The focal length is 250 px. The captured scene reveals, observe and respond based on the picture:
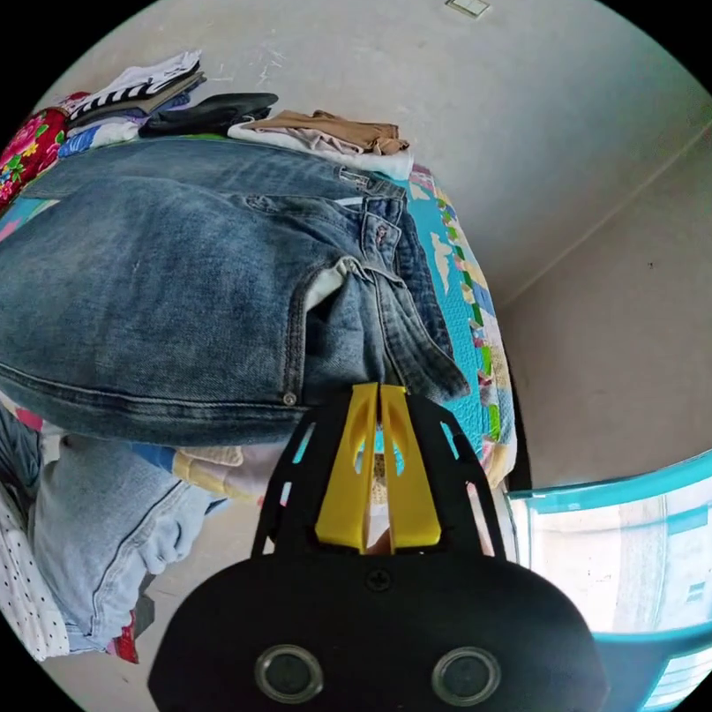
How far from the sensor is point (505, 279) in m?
1.296

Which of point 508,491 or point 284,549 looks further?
point 508,491

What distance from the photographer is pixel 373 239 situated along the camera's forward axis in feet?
0.935

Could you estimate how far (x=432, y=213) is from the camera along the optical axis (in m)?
0.495

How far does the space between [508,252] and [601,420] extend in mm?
972

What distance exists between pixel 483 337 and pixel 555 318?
1.231m

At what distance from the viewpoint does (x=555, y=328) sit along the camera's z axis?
1.103 metres

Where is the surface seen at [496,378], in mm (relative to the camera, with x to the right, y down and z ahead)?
(194, 28, 309)

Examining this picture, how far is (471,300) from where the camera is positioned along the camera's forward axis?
0.360 meters

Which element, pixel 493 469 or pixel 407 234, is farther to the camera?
pixel 407 234

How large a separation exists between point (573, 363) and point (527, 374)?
1.009 feet

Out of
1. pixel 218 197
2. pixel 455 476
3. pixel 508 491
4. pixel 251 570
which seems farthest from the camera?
pixel 508 491

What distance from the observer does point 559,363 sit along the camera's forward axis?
1.044 meters

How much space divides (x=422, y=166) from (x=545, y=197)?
24.25 inches

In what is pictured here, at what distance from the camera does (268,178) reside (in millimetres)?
346

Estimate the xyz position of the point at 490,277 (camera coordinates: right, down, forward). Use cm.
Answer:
(78.2, -48.4, 130.4)

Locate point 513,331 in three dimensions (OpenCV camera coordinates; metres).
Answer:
(0.998, -0.183, 1.396)

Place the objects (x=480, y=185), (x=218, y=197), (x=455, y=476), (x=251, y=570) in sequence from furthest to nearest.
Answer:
(x=480, y=185) → (x=218, y=197) → (x=455, y=476) → (x=251, y=570)

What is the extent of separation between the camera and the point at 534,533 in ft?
3.347

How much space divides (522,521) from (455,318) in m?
1.516

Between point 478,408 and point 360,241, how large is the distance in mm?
236

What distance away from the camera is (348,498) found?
0.212 ft

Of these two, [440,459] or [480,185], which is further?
[480,185]
